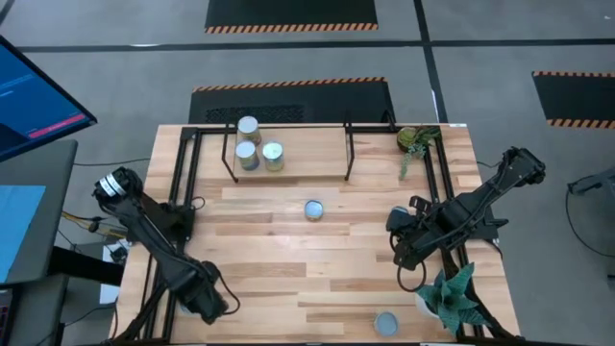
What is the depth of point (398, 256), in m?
0.722
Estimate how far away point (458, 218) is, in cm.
58.1
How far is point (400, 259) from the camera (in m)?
0.716
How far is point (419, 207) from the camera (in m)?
0.762
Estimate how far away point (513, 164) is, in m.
0.627
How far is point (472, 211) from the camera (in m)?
0.585
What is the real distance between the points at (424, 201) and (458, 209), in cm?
18.4
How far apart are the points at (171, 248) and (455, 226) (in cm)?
58.3
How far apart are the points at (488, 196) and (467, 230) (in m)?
0.089
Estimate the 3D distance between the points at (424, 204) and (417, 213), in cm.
2.9
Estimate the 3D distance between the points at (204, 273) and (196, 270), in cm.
2.2
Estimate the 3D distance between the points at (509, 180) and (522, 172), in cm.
3.3
